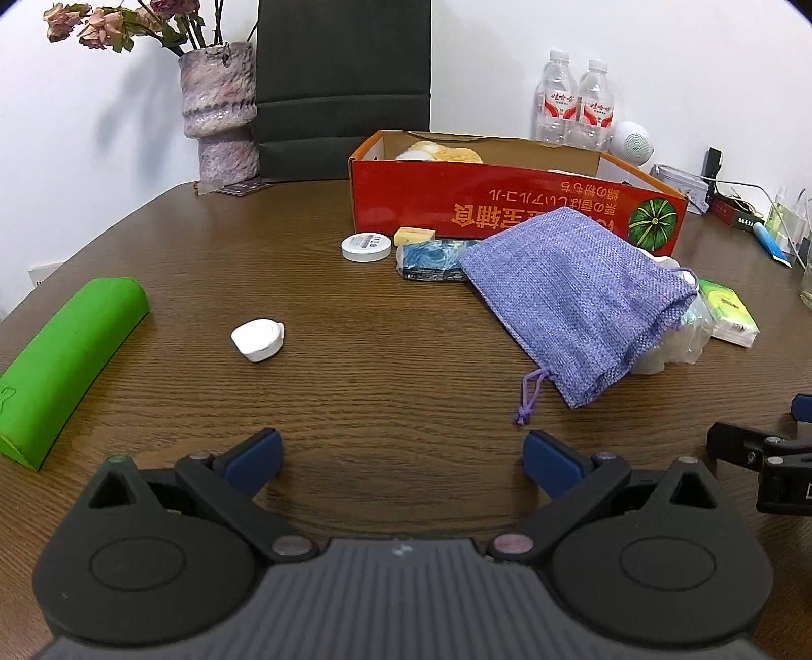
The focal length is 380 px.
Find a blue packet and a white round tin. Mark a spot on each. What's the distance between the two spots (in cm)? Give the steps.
Blue packet: pixel (432, 259), depth ≈ 26.3 cm
White round tin: pixel (366, 248), depth ≈ 29.4 cm
Difference across the image ≈ 5.2 cm
Depth difference = 29.4 - 26.3 = 3.1 cm
Distance = √(difference across the image² + depth difference²) = √(5.2² + 3.1²) = 6.1 cm
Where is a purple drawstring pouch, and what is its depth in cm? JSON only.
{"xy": [574, 300], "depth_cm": 18.8}
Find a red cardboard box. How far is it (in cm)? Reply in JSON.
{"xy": [513, 208], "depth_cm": 30.2}
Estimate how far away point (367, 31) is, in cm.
38.2
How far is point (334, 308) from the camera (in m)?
0.241
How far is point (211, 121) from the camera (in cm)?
44.2
